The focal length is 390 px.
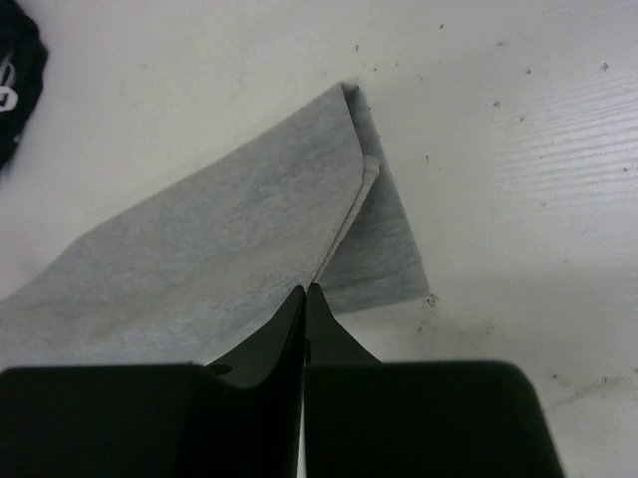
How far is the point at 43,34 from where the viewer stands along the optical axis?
0.495 meters

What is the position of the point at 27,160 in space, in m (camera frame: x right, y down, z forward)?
(-0.405, -0.113, 0.534)

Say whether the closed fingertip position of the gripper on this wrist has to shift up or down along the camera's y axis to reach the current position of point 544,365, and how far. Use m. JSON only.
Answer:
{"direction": "down", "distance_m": 0.041}

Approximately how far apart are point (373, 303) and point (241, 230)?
0.379 ft

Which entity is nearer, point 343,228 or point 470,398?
point 470,398

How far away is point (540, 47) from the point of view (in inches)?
7.32

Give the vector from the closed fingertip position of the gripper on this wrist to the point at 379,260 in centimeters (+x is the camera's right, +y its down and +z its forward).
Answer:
(4.0, -0.9, 8.7)

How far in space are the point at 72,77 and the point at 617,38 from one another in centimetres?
52.0

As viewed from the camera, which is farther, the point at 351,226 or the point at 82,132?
the point at 82,132

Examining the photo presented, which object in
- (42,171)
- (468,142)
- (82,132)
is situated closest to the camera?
(468,142)

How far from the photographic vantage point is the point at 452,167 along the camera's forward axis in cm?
21.1

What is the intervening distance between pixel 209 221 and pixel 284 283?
0.096 m

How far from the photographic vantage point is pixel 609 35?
17.1 cm

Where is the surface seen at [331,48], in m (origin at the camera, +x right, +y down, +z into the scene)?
(0.007, -0.126, 0.253)

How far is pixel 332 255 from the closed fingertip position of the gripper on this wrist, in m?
0.102

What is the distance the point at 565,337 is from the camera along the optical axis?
18.3 cm

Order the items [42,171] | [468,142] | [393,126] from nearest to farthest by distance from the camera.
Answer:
[468,142]
[393,126]
[42,171]

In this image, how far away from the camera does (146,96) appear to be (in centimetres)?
37.1

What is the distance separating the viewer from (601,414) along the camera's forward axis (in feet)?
0.577

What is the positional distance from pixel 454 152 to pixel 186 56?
0.824ft

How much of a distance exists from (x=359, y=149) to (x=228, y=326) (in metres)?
0.156

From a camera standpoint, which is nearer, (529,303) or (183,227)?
(529,303)

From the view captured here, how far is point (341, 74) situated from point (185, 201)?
6.70 inches

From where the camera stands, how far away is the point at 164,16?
0.352m

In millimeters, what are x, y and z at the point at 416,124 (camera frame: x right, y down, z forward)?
(54, -67, 222)

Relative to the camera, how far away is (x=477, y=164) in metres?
0.204

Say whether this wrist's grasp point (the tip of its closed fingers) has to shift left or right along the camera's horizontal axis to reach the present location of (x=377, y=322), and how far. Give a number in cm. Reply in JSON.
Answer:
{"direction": "right", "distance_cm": 3.9}
